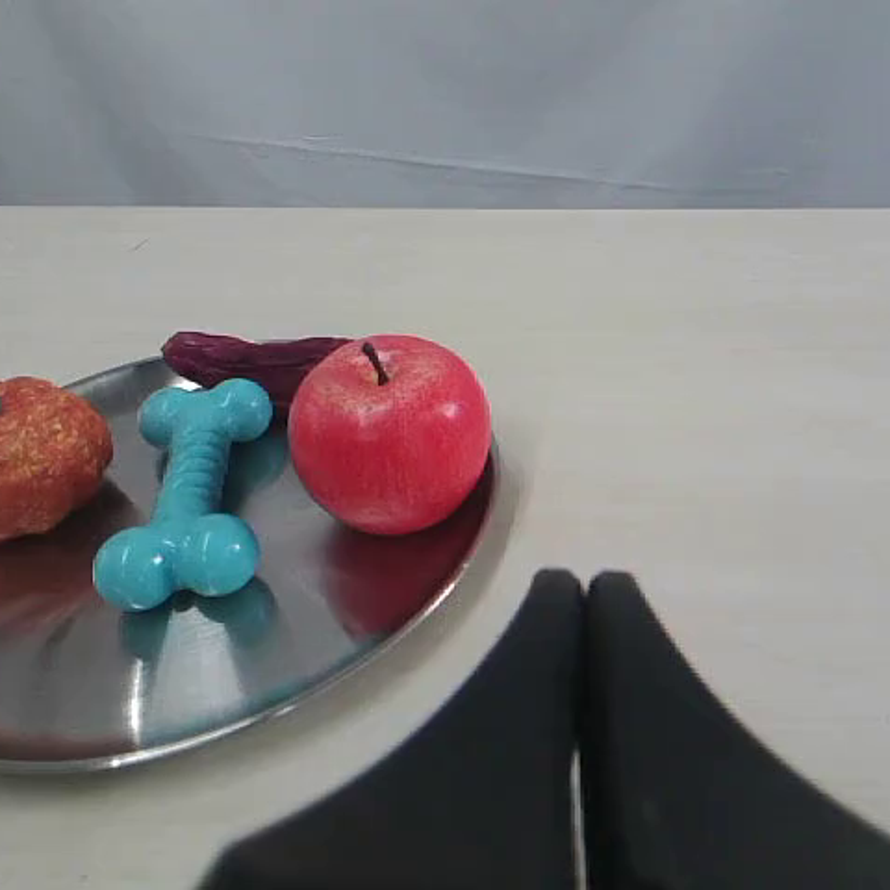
For the turquoise bone and the red apple, the object farther from the fingertips of the gripper is the turquoise bone.
To align with the gripper, the shiny steel plate @ (x=214, y=675) must be shifted in the image frame to the right.
best vertical move in the frame to get closer to the shiny steel plate @ (x=214, y=675): down
